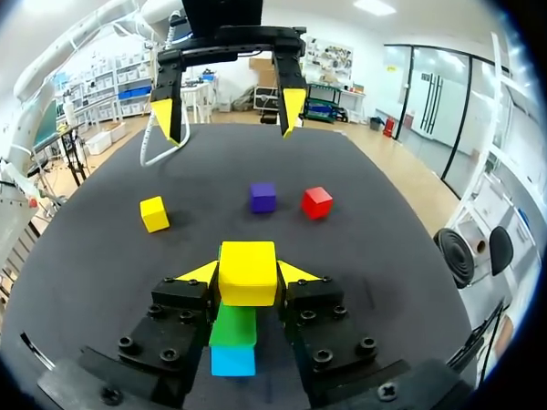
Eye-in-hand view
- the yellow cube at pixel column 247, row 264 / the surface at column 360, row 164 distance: 41.1 cm
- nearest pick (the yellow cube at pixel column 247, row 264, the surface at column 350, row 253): the yellow cube at pixel column 247, row 264
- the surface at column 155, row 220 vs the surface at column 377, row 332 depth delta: 5.9 cm
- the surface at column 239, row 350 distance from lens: 10.6 cm
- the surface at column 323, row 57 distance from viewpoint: 326.3 cm
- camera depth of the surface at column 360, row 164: 42.4 cm
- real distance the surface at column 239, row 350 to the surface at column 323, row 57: 474.6 cm
